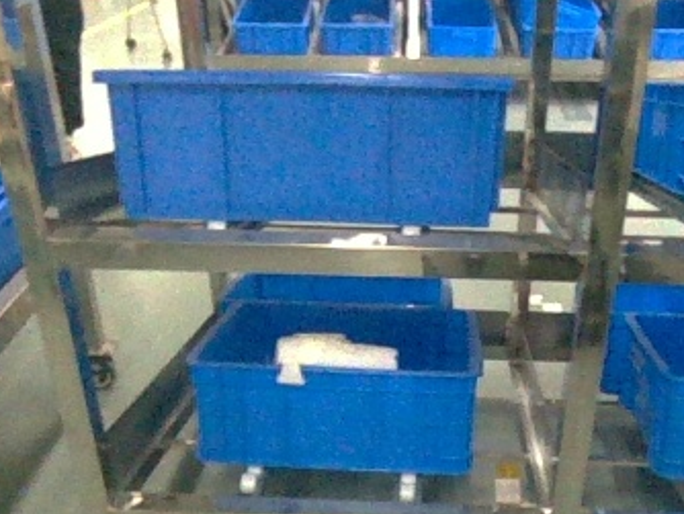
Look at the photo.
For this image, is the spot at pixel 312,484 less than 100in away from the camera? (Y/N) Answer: Y
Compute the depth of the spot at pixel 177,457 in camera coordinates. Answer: about 139.6cm
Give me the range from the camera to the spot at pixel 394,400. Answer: about 117.8cm
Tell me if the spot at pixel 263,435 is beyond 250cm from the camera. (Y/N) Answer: N
